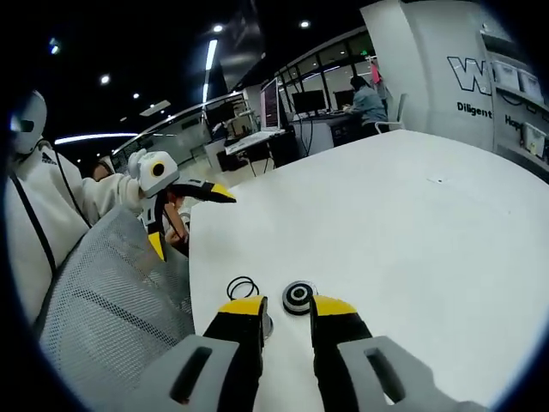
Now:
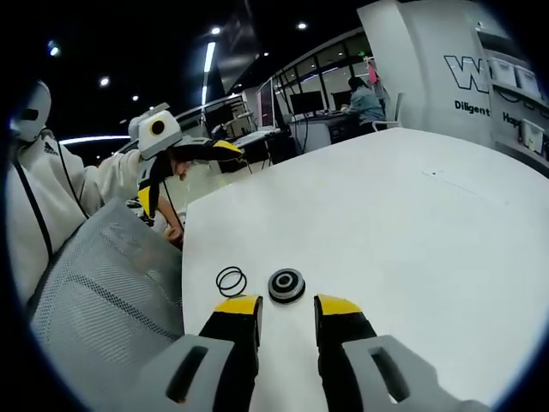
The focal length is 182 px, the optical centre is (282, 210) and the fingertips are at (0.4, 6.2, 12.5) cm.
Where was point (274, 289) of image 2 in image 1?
[288, 302]
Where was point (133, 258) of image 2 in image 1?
[135, 261]
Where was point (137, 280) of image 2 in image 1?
[145, 291]
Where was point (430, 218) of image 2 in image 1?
[435, 226]
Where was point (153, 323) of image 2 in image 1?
[164, 335]
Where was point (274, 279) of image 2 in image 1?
[289, 291]
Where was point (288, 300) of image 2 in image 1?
[303, 313]
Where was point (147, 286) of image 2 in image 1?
[156, 297]
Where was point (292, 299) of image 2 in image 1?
[306, 311]
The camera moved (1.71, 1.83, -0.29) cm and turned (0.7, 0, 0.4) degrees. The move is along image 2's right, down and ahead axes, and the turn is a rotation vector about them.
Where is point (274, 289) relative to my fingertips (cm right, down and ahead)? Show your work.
Match in image 1: (288, 302)
Lens distortion: too large to triangulate
Depth by eye ~ 19.1 cm
Right of the camera ~ -0.9 cm
Down from the camera ~ 8.9 cm
From the fingertips = (right, down, depth) - fingertips = (-0.9, 8.9, 19.1) - (0.4, 6.2, 12.5) = (-1.3, 2.7, 6.6) cm
If I closed now, would that point be between the fingertips? no
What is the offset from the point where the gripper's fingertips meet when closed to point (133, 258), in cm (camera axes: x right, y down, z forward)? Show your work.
Match in image 1: (135, 261)
Lens distortion: too large to triangulate
Depth by eye ~ 21.4 cm
Right of the camera ~ -24.2 cm
Down from the camera ~ 7.8 cm
From the fingertips = (right, down, depth) - fingertips = (-24.2, 7.8, 21.4) - (0.4, 6.2, 12.5) = (-24.6, 1.6, 8.9) cm
If I closed now, would that point be between the fingertips? no
